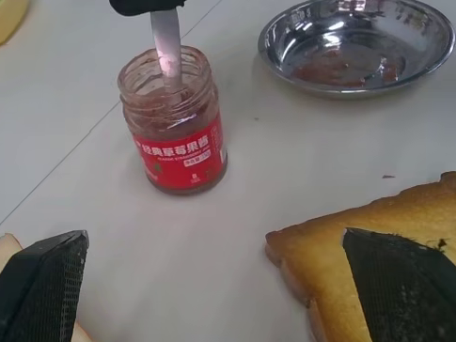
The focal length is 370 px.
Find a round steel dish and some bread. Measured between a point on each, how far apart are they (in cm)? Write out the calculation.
Round steel dish: at (361, 44), depth ~ 31.4 cm
Bread: at (445, 209), depth ~ 18.6 cm
Gap across the image ~ 14.3 cm
Depth gap = 31.4 - 18.6 = 12.8 cm
Distance = sqrt(gap across the image**2 + depth gap**2) = sqrt(14.3**2 + 12.8**2) = 19.2 cm
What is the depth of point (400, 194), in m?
0.200
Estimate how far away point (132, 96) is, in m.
0.194
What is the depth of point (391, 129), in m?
0.250
